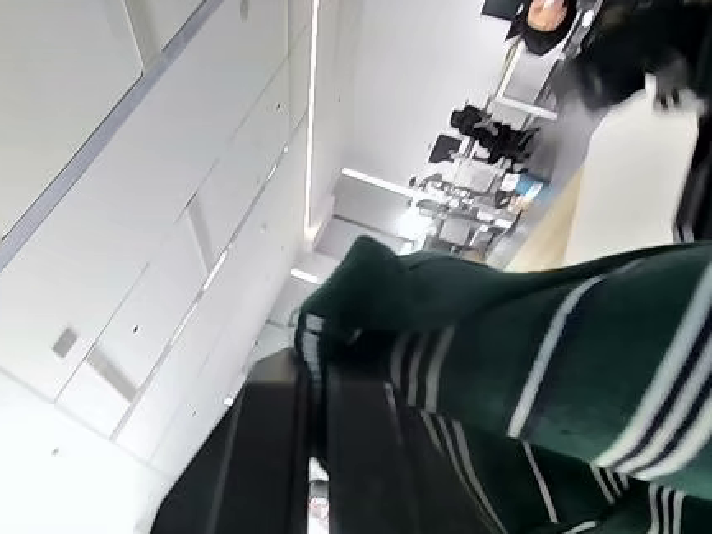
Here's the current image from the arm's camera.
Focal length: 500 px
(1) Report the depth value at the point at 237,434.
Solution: The distance from the camera to the point at 237,434 is 66 mm.
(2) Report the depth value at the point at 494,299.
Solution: The distance from the camera to the point at 494,299 is 99 mm.
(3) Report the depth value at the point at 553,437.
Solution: The distance from the camera to the point at 553,437 is 91 mm.
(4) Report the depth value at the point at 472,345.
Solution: The distance from the camera to the point at 472,345 is 95 mm.
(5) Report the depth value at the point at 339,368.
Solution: The distance from the camera to the point at 339,368 is 79 mm.
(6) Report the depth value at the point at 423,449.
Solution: The distance from the camera to the point at 423,449 is 65 mm.
